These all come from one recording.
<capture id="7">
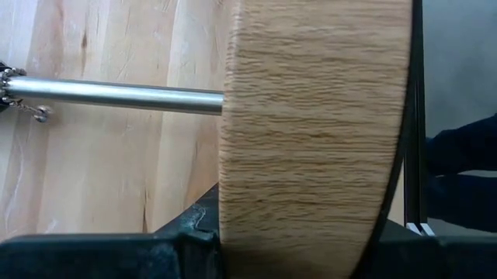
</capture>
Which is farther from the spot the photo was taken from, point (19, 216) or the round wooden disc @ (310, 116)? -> Point (19, 216)
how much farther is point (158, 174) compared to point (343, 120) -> 4.6 inches
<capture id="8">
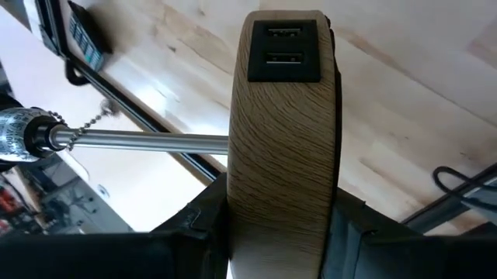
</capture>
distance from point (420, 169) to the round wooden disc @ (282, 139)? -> 13.4 inches
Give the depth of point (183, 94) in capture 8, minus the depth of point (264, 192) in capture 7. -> 18.0 inches
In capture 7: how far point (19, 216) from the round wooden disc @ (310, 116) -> 7.7 inches
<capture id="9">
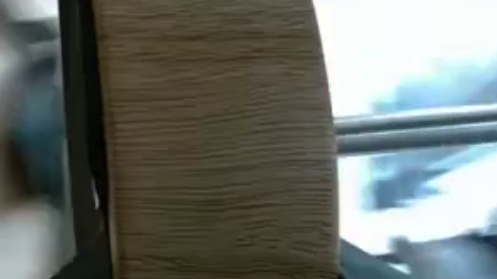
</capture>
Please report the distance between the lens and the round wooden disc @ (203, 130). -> 3.2 inches
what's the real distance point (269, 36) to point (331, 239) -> 1.3 inches
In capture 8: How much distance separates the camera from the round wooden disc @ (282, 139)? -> 3.0 inches
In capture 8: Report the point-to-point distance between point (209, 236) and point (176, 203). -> 32.1 inches
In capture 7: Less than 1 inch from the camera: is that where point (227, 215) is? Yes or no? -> No
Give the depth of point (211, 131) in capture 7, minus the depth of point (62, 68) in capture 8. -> -24.1 inches
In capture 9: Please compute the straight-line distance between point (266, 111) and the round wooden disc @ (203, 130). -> 0.4 inches
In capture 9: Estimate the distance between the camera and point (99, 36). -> 3.2 inches
